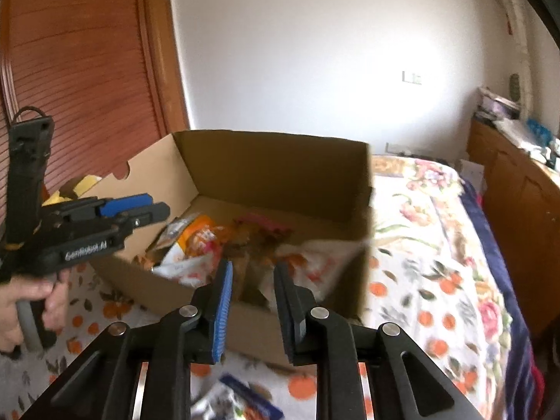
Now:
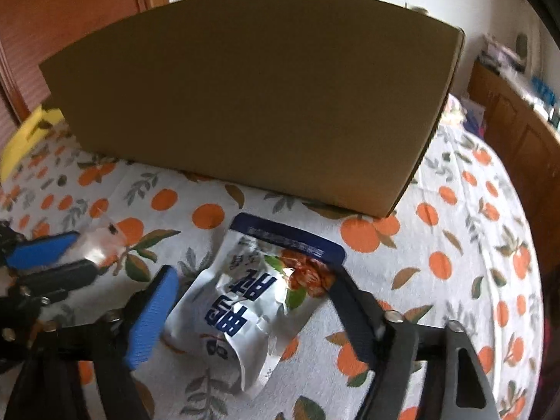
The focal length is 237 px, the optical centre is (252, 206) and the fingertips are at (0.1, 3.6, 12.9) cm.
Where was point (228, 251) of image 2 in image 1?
[215, 394]
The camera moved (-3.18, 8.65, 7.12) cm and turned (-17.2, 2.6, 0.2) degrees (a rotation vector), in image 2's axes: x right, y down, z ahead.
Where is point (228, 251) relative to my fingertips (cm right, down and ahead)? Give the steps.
Match in image 1: (215, 394)
Lens distortion: too large to triangulate
Estimated depth ~ 12.6 cm
Right of the camera = (x - centre x) * depth / focal length = (228 - 252) * 12.6 / 237 = -1.3 cm
Down from the camera = (y - centre y) * depth / focal length = (251 - 206) * 12.6 / 237 = 2.4 cm
Offset = (right, down, depth) - fingertips = (-1.3, 2.4, 12.6) - (0.1, 3.6, 12.9) = (-1.4, -1.2, -0.3) cm
Between the fingers? maybe
